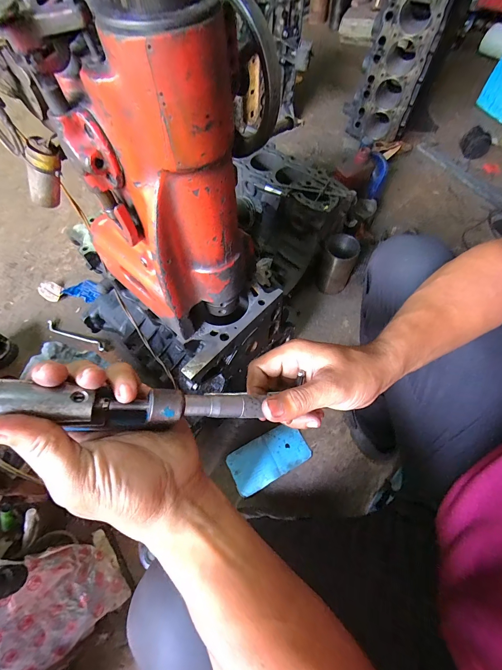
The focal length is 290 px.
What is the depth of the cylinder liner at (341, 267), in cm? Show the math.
Edges: (346, 233), (326, 294)
True span ≈ 19.2 cm
Apparent span = sqrt((346 - 326)^2 + (294 - 233)^2) = 64 px
Depth = focal length * true span / apparent span = 290 * 19.2 / 64 = 87.0 cm
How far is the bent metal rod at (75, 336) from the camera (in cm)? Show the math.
Edges: (47, 323), (109, 348)
True span ≈ 19.8 cm
Apparent span = sqrt((109 - 47)^2 + (348 - 323)^2) = 67 px
Depth = focal length * true span / apparent span = 290 * 19.8 / 67 = 85.7 cm
